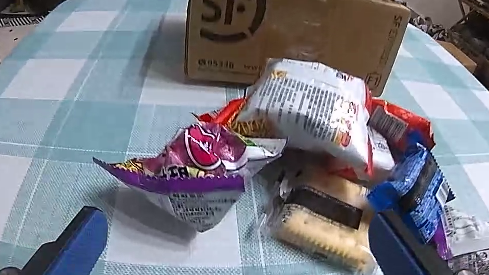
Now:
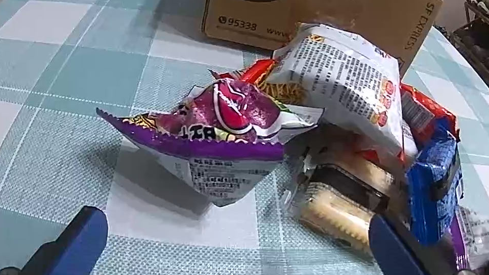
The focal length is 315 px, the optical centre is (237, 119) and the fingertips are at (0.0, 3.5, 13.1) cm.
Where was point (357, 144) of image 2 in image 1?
[331, 164]
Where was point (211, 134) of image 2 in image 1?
[184, 173]
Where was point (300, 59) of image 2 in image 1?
[265, 96]
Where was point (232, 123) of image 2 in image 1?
[203, 161]
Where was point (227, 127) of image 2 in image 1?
[199, 165]
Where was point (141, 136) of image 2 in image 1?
[129, 179]
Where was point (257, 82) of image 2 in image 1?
[229, 121]
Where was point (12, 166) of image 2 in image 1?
[28, 211]
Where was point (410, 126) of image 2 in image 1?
[386, 138]
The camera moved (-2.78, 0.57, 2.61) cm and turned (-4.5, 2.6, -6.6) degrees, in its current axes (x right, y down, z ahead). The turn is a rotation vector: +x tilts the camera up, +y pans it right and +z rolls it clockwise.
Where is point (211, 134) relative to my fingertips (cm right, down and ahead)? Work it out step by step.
Same point in image 1: (184, 173)
Lens distortion: small
Without the rotation = (184, 173) rotated by (4.5, -2.6, 6.6) degrees = (165, 141)
Parallax in x = 165 - 211 = -46 px
Pixels from centre = 165 - 237 = -72 px
Depth = (focal length * move right - pixels from centre * move ahead) / parallax = (315 * (-2.78) - (-72) * 2.61) / (-46) = (-875.7 - (-187.92)) / (-46) = -687.78 / (-46) = 15.0 cm
Right of the camera = (x - centre x) * depth / focal length = (211 - 237) * 15.0 / 315 = -1.2 cm
Down from the camera = (y - centre y) * depth / focal length = (134 - 119) * 15.0 / 315 = 0.7 cm
Offset = (right, down, depth) - fingertips = (-1.2, 0.7, 15.0) - (0.0, 3.5, 13.1) = (-1.2, -2.8, 1.9) cm
Between the fingers? no
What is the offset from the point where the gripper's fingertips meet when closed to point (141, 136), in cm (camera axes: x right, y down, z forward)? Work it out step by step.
Same point in image 1: (129, 179)
Lens distortion: too large to triangulate
Estimated depth: about 15.2 cm
Right of the camera: about -4.8 cm
Down from the camera: about 0.9 cm
Offset = (right, down, depth) - fingertips = (-4.8, 0.9, 15.2) - (0.0, 3.5, 13.1) = (-4.8, -2.6, 2.1) cm
Between the fingers? no
